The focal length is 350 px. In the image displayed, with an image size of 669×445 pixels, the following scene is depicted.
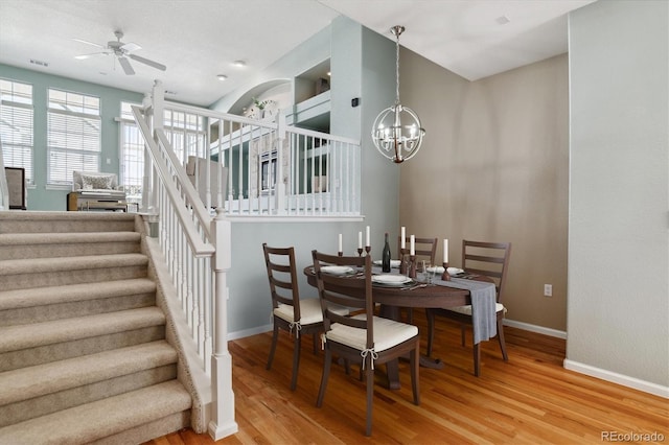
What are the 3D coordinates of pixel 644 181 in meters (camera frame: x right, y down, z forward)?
(2.13, -0.28, 2.39)

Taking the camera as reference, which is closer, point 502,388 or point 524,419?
point 524,419

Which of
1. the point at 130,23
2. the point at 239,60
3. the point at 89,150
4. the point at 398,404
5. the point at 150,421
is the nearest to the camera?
the point at 150,421

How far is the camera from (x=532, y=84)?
362 cm

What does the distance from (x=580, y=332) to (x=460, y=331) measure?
1.14 metres

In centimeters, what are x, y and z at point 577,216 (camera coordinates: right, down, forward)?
(188, -4, 270)

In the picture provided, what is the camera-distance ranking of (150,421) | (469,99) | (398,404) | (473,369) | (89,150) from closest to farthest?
(150,421) < (398,404) < (473,369) < (469,99) < (89,150)

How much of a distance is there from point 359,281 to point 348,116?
3131mm

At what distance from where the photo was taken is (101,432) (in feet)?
5.38

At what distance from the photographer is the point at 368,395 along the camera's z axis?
6.28 feet

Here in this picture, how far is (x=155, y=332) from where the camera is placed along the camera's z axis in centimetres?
222

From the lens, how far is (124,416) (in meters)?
1.71

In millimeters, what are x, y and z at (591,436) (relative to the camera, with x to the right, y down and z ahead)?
(1372, 1143, 1860)

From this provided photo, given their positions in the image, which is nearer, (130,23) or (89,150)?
(130,23)

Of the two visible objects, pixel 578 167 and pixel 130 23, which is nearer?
pixel 578 167

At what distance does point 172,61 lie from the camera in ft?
20.6

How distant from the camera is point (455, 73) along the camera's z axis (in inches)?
166

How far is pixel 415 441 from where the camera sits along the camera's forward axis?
182cm

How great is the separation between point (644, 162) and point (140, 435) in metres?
3.51

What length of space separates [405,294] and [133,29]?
18.4ft

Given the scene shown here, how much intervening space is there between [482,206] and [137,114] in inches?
142

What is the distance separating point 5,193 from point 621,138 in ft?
18.1

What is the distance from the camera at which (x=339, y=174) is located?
4.45 meters
